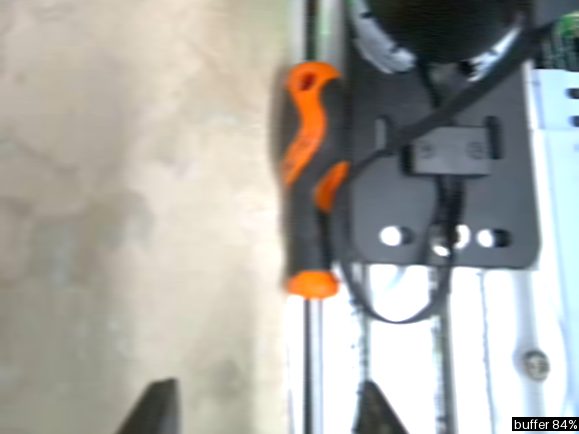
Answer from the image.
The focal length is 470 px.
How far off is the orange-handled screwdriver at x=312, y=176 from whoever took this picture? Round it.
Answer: I'd estimate 7 in.
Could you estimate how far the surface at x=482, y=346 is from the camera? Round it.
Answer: Depth: 7 in.
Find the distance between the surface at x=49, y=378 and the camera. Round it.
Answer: Roughly 7 in from the viewpoint.
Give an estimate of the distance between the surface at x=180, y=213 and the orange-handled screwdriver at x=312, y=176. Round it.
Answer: Somewhere around 2 in.
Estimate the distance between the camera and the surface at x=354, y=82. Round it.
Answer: Roughly 7 in from the viewpoint.
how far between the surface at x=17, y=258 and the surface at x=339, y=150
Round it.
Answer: About 5 in apart.
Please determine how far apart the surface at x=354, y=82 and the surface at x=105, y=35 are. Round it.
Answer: Somewhere around 4 in.
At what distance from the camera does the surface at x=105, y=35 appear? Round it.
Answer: About 7 in from the camera.
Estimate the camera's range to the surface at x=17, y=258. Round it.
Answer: Maybe 7 in.
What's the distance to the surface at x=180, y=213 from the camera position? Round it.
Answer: It's about 7 in away.
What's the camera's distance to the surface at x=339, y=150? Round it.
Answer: Estimated at 7 in.
